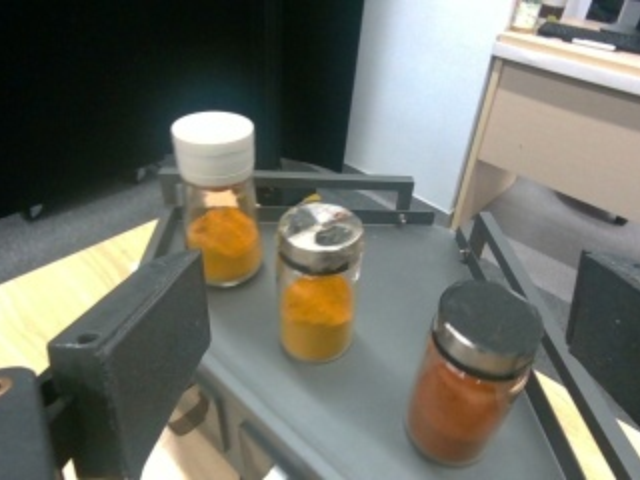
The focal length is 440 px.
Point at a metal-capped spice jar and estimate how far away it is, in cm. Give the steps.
Position in the image: (319, 233)
Edges: (277, 282), (355, 282)
Size in the image = 355 - 277 = 78 px
Physical size ≈ 5.2 cm
Distance from the camera = focal length × physical size / size in the image = 440 × 5.2 / 78 = 29.3 cm
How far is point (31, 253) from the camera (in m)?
1.490
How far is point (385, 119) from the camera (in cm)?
189.9
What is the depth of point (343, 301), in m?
0.294
